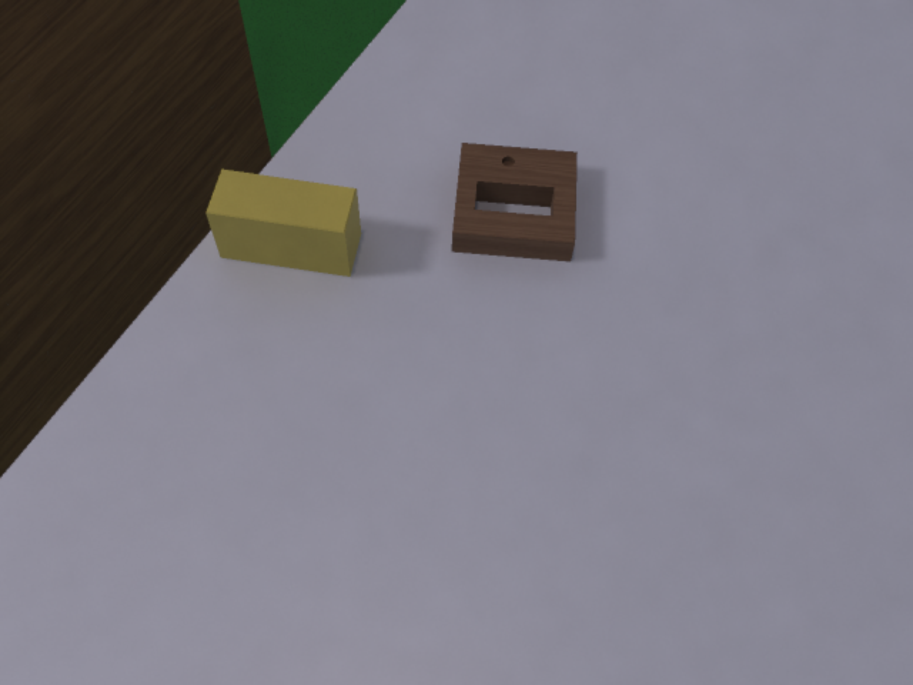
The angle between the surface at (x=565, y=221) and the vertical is 90°.
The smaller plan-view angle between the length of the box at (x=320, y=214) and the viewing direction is 84°.
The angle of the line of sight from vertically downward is 30°.
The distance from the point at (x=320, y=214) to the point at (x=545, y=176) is 5.7 inches.
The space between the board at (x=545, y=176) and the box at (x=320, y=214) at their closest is 2.2 inches.
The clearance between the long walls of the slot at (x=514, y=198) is 0.9 inches.
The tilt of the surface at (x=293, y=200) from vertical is 90°.
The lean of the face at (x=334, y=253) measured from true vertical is 0°.
